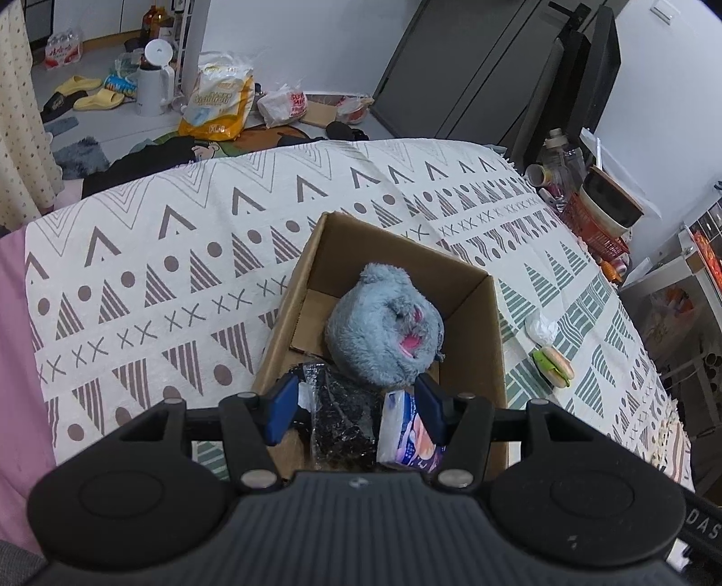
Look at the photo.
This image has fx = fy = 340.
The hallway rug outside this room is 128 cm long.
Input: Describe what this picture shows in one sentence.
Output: A black gripper with blue pads reaches toward an open cardboard box holding a fluffy grey plush item and some packages, on a table with a patterned white cloth.
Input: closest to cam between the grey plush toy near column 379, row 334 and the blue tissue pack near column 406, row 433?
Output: The blue tissue pack.
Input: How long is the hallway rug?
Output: 128 cm
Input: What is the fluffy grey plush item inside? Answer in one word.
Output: Box
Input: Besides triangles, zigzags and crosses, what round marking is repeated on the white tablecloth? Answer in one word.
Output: Dots
